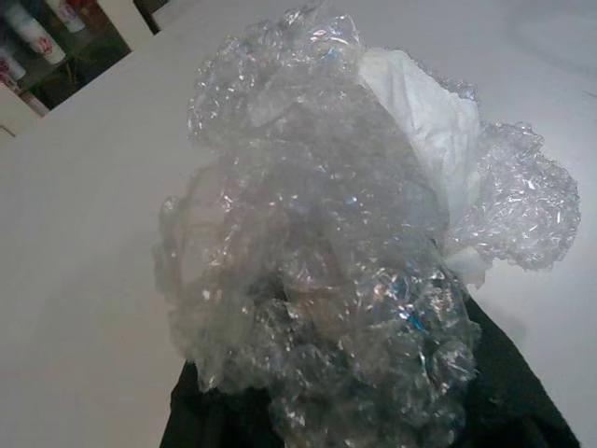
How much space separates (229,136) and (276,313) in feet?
0.130

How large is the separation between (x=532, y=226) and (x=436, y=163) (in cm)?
4.1

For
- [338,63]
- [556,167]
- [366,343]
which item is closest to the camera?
[366,343]

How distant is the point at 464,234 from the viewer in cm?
9.7

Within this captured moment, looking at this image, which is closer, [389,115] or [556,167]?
[389,115]

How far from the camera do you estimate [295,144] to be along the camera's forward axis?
0.076 meters

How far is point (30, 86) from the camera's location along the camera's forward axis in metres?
0.795

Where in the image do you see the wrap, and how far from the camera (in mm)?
(326, 280), 64 mm

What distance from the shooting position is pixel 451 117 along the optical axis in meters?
0.090

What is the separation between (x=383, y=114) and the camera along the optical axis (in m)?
0.081

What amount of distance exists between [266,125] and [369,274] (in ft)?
0.126

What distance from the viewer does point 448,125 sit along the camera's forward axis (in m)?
0.088

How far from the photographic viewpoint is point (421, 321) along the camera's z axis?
0.063m

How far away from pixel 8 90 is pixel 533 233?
96.1 cm

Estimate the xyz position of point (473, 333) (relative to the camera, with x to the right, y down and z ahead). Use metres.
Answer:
(0.029, 0.019, 0.065)

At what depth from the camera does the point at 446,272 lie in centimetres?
7.1

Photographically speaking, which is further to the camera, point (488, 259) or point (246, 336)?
point (488, 259)

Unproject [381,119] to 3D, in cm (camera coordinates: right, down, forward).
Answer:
(1.6, -2.2, 8.0)
